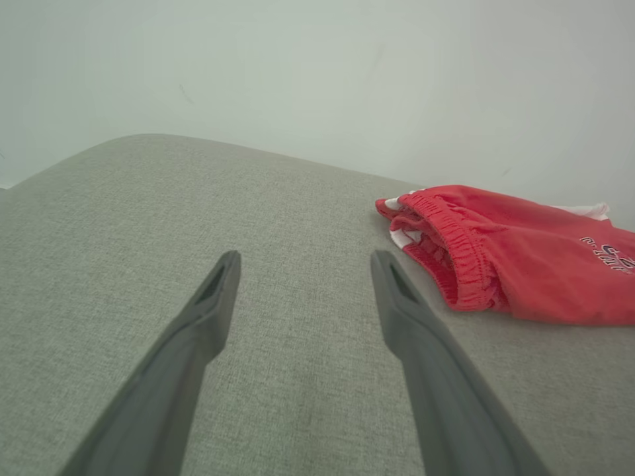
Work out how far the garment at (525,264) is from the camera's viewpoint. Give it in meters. 0.222 m
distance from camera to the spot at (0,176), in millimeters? 669 mm
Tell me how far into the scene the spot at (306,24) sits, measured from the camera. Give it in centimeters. 48.9 cm
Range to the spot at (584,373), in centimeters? 20.5 cm
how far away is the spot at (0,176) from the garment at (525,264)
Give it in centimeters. 98.3 cm
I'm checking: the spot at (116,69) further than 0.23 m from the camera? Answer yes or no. yes
